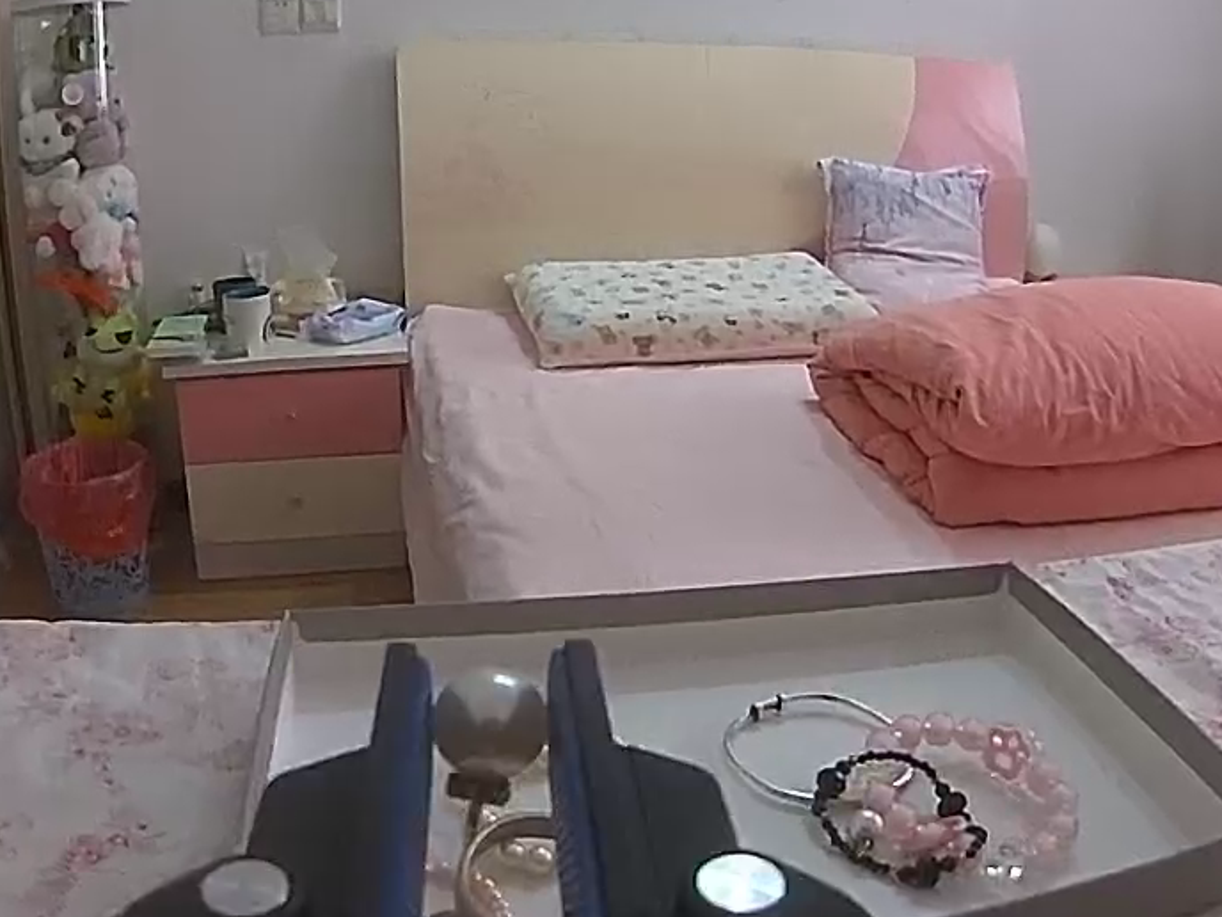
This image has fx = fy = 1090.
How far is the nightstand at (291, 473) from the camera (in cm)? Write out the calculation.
Physical size ≈ 47.2 cm
Edges: (283, 337), (298, 575)
Size in pixels = √((298 − 283)² + (575 − 337)²) = 238 px
Distance from the camera = focal length × physical size ÷ size in pixels = 1090 × 47.2 ÷ 238 = 216.2 cm
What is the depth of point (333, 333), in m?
2.11
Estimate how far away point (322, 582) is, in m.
2.09
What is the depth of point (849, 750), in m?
0.38
